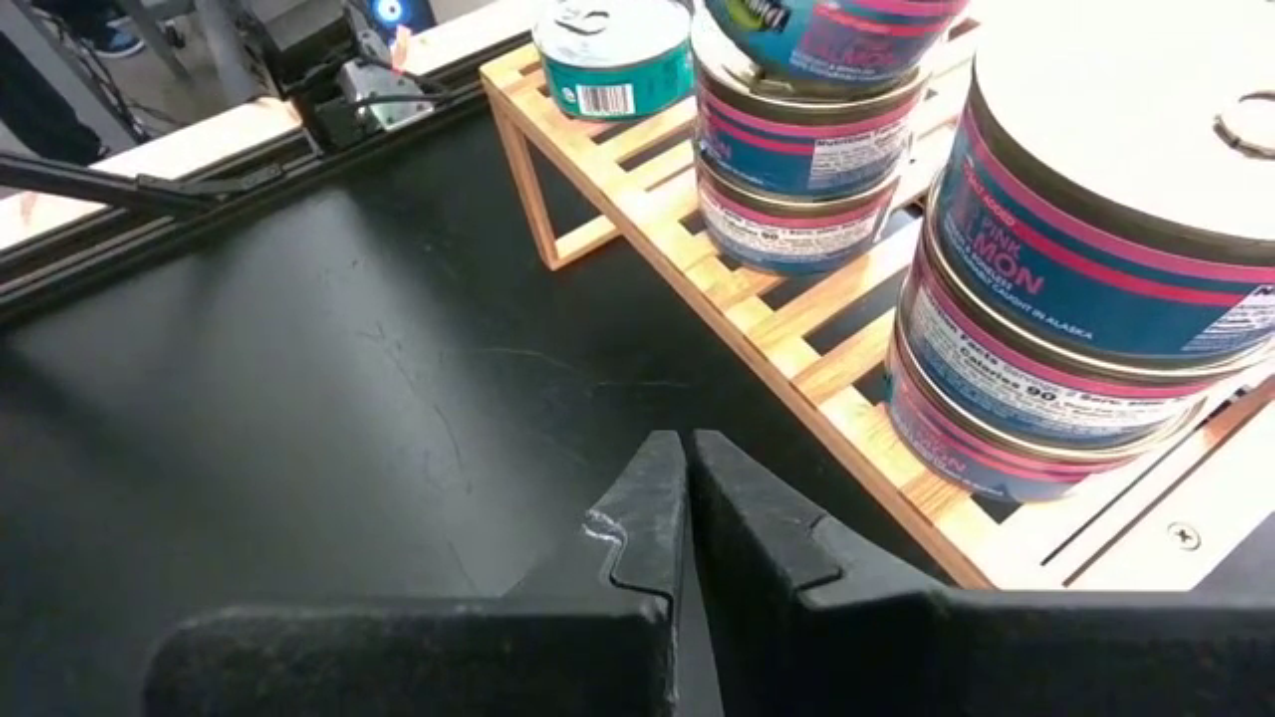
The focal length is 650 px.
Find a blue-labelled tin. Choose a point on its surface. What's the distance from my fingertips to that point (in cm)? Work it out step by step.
Where the fingertips would meet: pixel (698, 468), depth ≈ 10.9 cm
Blue-labelled tin: pixel (807, 148), depth ≈ 21.0 cm
Ahead = object depth − fingertip depth = 21.0 − 10.9 = 10.1 cm
Right of the fingertips ≈ 4.5 cm
Down from the fingertips ≈ -8.6 cm
Straight-line distance = √(ahead² + right² + down²) = √(10.1² + 4.5² + (-8.6)²) = 14.0 cm
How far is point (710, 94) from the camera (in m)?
0.217
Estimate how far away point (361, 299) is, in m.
0.516
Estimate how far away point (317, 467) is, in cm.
43.3
